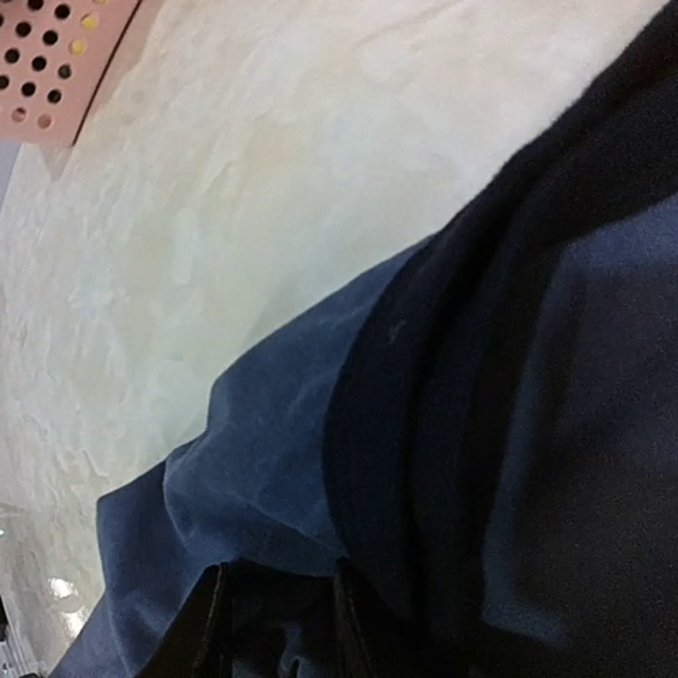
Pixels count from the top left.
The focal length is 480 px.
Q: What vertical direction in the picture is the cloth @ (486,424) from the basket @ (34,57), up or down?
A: Down
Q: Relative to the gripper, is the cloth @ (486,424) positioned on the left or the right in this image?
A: Right
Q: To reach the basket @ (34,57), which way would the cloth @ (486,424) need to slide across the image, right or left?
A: Left
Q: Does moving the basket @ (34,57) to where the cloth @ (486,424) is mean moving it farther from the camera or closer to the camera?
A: Closer
